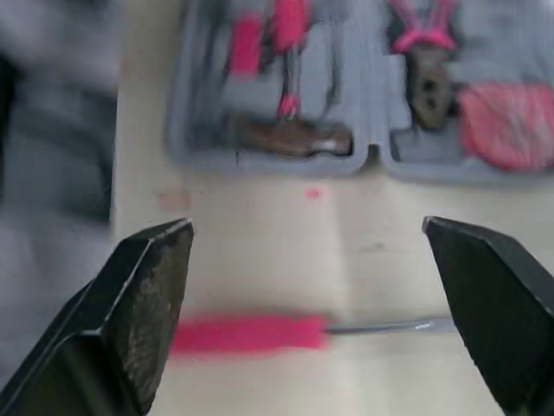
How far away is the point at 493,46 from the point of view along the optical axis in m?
0.216

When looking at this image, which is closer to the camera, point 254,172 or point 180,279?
point 180,279

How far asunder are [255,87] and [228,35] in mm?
43

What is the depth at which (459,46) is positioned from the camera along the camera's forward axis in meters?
0.213

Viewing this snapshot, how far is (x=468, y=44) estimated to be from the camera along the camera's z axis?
0.704 feet

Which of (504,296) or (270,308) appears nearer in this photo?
(504,296)

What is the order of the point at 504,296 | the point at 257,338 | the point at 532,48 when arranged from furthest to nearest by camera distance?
the point at 532,48 > the point at 257,338 > the point at 504,296

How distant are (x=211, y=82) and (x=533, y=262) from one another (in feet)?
0.627

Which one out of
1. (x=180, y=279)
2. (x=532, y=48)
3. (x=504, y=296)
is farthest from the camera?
(x=532, y=48)

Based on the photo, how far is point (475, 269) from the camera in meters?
0.075

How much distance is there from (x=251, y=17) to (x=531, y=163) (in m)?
0.189

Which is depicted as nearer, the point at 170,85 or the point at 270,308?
the point at 270,308

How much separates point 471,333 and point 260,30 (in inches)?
8.17

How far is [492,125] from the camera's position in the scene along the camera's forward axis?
0.618 ft

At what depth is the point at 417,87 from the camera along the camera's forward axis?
20.0 cm

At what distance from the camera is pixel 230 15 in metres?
0.220

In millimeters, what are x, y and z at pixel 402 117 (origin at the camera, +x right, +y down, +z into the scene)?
(72, -53, 195)

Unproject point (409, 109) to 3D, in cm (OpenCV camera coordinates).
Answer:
(7.7, -5.8, 19.7)

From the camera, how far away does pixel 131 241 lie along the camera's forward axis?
70 millimetres

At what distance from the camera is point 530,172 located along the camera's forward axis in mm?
183

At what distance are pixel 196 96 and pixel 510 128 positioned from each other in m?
0.182

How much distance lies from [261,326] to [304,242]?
1.99 inches

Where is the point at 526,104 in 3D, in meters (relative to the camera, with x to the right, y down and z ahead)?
(0.144, -0.061, 0.194)
